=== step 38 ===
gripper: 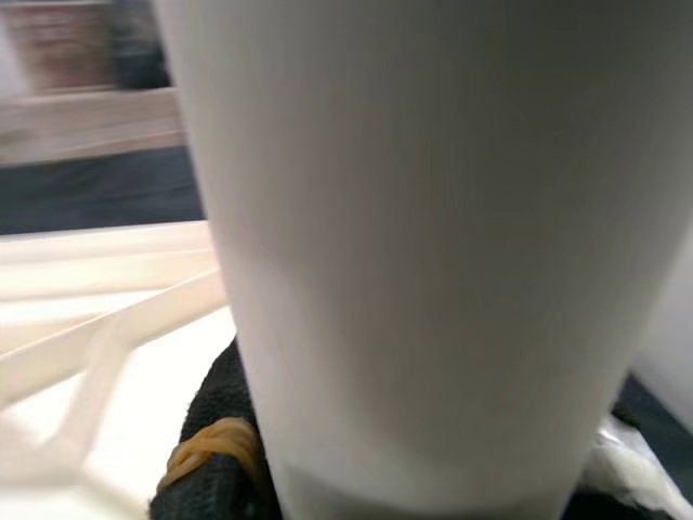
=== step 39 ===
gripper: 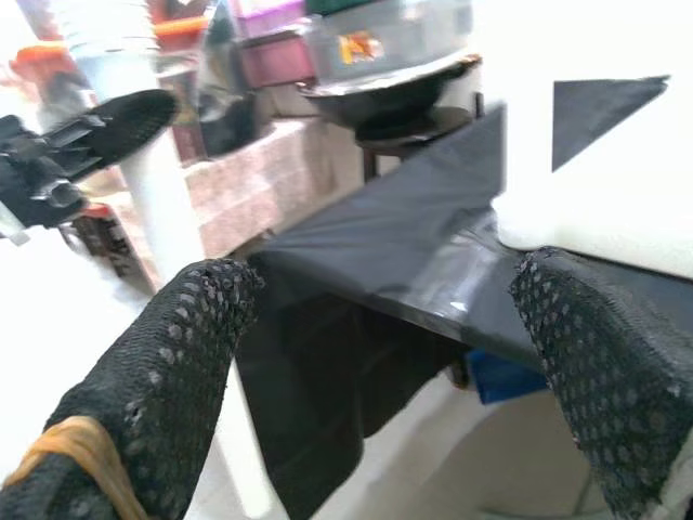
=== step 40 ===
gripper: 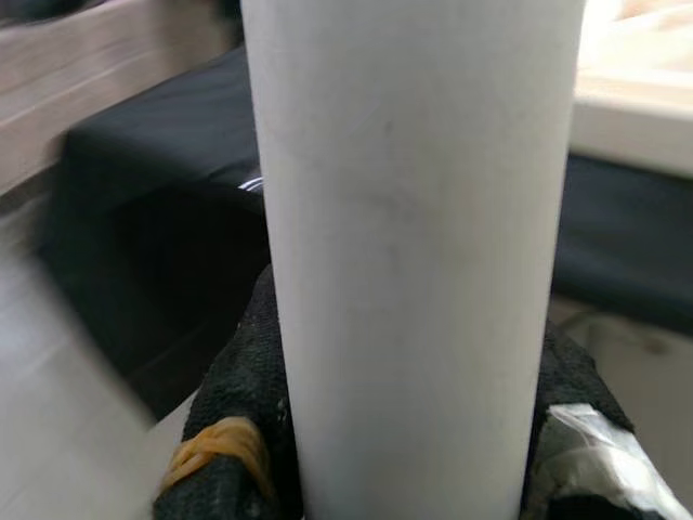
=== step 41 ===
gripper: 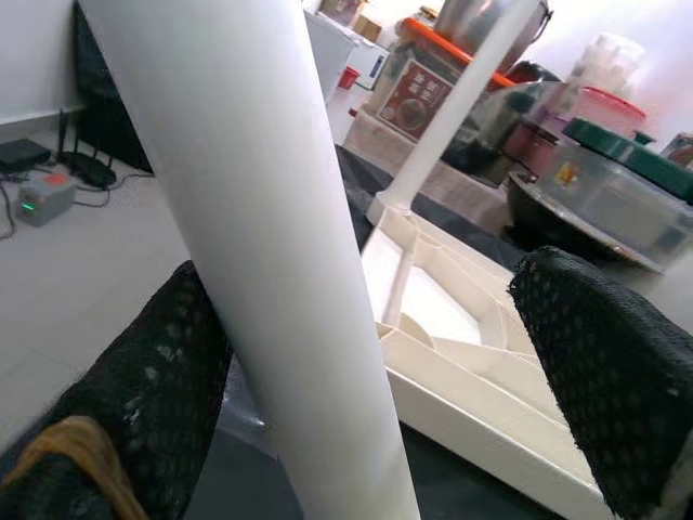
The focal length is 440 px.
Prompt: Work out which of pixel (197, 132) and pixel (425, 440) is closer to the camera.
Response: pixel (197, 132)

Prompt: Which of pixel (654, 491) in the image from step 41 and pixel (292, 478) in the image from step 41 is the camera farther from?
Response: pixel (292, 478) in the image from step 41

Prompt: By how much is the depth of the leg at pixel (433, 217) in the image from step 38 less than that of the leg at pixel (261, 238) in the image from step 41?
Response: 2.4 cm

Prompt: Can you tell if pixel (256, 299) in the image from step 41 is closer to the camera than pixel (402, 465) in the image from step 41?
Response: yes

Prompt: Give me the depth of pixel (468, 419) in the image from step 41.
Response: about 28.3 cm

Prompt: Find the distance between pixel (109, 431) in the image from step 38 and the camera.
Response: about 20.8 cm

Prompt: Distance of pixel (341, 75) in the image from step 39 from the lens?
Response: about 96.6 cm

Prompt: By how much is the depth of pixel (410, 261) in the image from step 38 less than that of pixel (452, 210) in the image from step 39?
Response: 41.7 cm

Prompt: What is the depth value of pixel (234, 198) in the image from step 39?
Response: about 102.9 cm

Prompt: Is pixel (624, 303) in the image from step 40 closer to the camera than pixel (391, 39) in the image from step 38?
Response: no

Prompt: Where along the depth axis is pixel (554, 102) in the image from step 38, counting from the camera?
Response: about 4.1 cm

